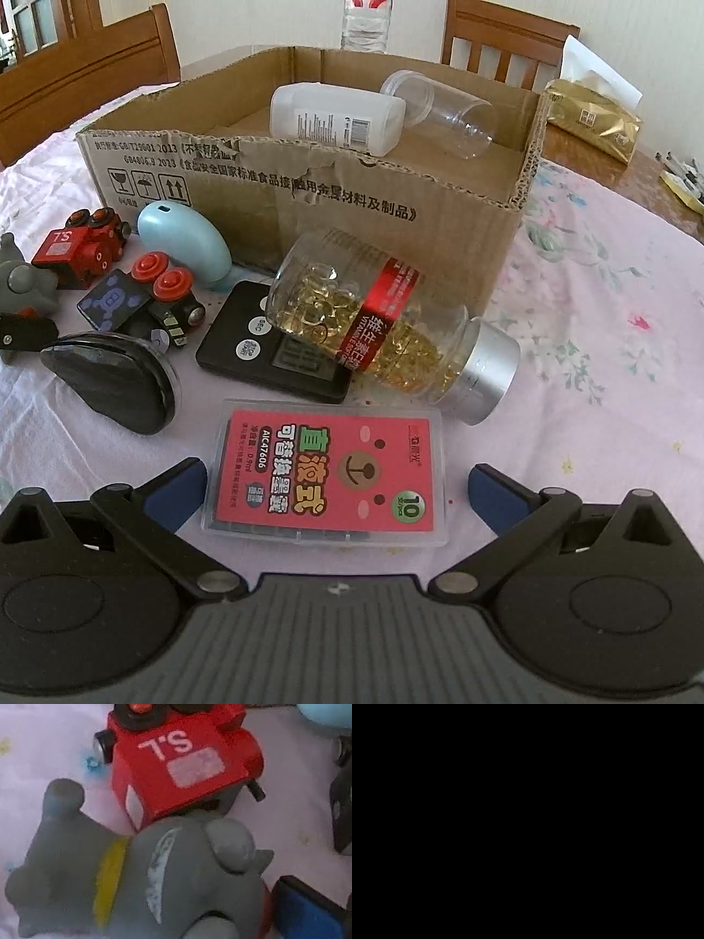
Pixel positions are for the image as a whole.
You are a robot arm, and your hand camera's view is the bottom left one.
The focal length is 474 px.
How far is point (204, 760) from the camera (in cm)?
14.9
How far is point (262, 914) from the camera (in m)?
0.12
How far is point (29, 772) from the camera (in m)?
0.18
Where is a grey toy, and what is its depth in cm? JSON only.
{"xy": [142, 894], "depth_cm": 11.6}
